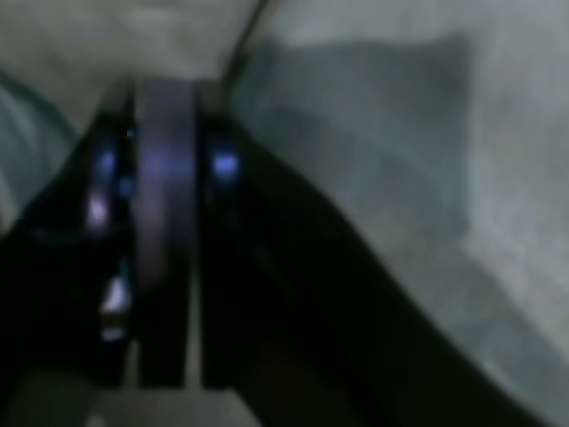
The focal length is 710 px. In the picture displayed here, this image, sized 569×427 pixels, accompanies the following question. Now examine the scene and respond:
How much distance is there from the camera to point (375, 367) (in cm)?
6.5

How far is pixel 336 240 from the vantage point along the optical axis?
82 mm

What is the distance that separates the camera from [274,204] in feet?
0.28

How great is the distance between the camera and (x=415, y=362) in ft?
0.22
